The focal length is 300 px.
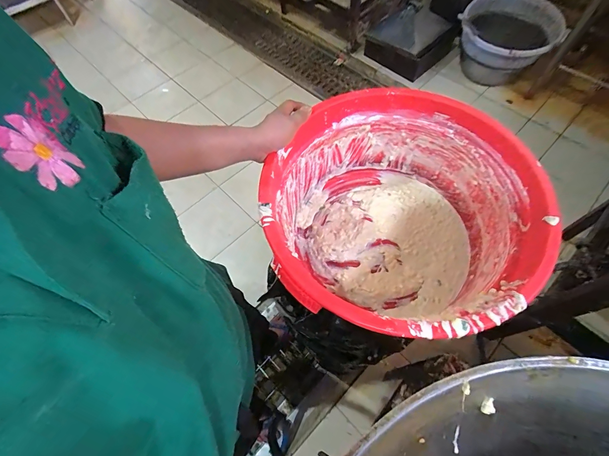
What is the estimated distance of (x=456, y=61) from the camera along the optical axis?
1932mm

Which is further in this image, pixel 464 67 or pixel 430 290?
pixel 464 67

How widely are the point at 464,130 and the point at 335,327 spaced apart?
507 millimetres

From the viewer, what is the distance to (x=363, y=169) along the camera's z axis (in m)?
0.711

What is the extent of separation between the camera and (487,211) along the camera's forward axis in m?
0.551

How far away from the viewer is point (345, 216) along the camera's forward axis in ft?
2.175

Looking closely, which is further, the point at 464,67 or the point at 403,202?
the point at 464,67

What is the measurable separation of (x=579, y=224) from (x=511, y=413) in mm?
1115

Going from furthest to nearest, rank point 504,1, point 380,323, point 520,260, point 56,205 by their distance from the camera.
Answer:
1. point 504,1
2. point 520,260
3. point 380,323
4. point 56,205

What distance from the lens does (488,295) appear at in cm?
43.6

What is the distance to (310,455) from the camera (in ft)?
3.317

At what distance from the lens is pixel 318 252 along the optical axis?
0.625 m

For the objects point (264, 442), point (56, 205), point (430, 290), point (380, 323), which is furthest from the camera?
point (264, 442)

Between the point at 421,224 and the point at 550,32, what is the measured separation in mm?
1698

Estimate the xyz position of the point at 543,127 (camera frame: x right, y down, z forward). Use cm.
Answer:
(140.8, -59.1, 176.3)

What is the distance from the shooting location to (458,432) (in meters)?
0.442

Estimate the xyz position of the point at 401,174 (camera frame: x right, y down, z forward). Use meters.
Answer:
(0.228, -0.127, 0.704)

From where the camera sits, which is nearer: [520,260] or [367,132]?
[520,260]

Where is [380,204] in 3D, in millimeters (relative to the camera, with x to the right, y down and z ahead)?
(169, -53, 670)

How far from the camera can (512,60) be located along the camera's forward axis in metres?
1.668

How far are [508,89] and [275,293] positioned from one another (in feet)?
6.520

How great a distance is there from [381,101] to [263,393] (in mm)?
1095

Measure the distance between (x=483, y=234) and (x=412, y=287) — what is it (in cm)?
16.3
